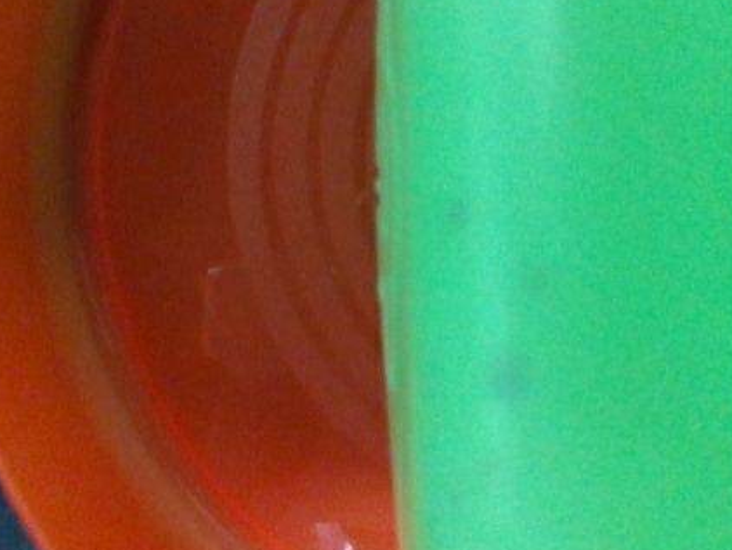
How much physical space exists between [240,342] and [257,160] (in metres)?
0.03

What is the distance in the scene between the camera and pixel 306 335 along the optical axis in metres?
0.15

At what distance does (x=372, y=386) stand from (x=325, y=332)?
0.01 meters

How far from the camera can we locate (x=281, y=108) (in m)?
0.15

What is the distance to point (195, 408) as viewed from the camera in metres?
0.15

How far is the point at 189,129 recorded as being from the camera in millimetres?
153

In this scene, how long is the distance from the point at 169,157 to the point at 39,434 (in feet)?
0.14

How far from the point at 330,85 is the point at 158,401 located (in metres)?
0.05

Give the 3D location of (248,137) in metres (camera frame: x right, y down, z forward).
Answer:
(-0.017, -0.020, 0.153)

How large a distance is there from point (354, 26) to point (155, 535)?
77 millimetres

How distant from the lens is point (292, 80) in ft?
0.50

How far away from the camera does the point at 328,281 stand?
15.4 cm

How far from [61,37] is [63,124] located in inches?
0.47

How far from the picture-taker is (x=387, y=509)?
0.15m

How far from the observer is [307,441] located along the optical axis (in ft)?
0.51

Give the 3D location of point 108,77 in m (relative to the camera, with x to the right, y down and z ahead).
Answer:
(-0.037, -0.029, 0.151)

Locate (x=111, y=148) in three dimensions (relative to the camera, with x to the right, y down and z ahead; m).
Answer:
(-0.037, -0.018, 0.152)

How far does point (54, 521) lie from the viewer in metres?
0.14
